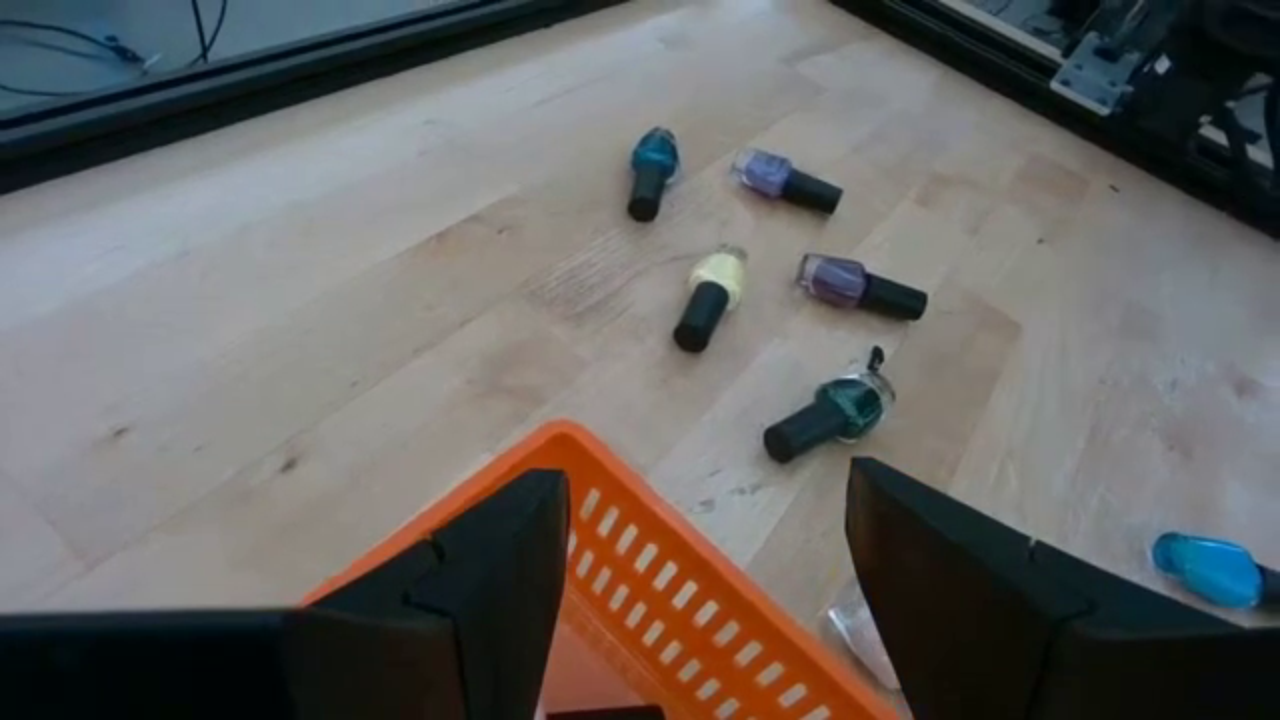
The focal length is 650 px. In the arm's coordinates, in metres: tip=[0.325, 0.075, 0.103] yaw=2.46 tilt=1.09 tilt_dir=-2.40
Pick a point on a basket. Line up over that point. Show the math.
Basket: pixel (691, 623)
Where the gripper would land: (583, 672)
Offset right in the image ≈ 0.023 m
Offset up in the image ≈ 0.005 m
Image right, in the arm's axes = (cos(yaw), sin(yaw)) = (cos(2.46), sin(2.46)) = (-0.777, 0.630)
Image up, in the arm's axes = (-sin(yaw), cos(yaw)) = (-0.630, -0.777)
Move = offset right * image right + offset up * image up = 0.023 * (-0.777, 0.630) + 0.005 * (-0.630, -0.777) = (-0.021, 0.011) m
Target = tip + move = (0.325, 0.075) + (-0.021, 0.011) = (0.304, 0.086) m
Distance to move = sqrt((-0.021)^2 + 0.011^2) = 0.024 m
Already lined up (within 0.02 m)? 0.024 >= 0.02, so no
